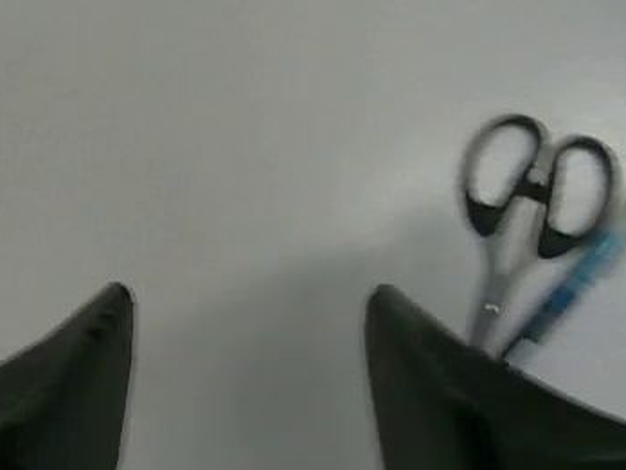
Please give distance of the surface at x=562, y=245 from the surface at x=351, y=413. Approximately 0.111 m.
What distance is there between the surface at x=267, y=110 and the surface at x=157, y=78? approx 0.056 m
What's the range from the camera to the surface at x=544, y=225? It's 0.295 m away.
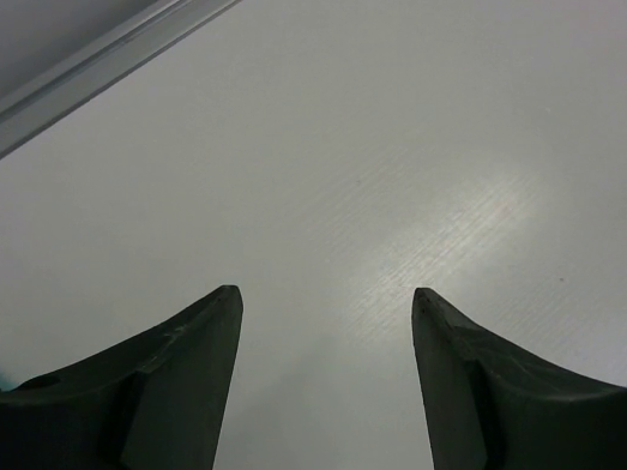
Please give distance of the surface at x=434, y=53 from the surface at x=416, y=192. Approximately 0.121 m.
What distance is there between the surface at x=142, y=459 and the surface at x=269, y=405? approx 0.251 m
What's the range from the camera to the surface at x=142, y=459? It's 0.082 m away.
